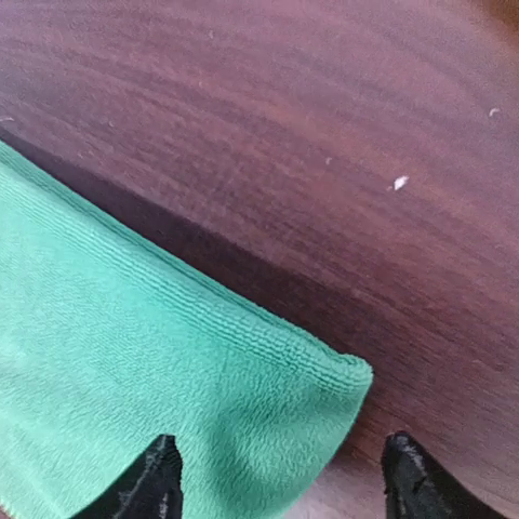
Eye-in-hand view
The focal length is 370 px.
Do we move right or left to line up with the green towel @ (80, 345)?
left
Report the distance the green towel @ (80, 345) lies ahead of the fingertips along the gripper's heading.
3 cm
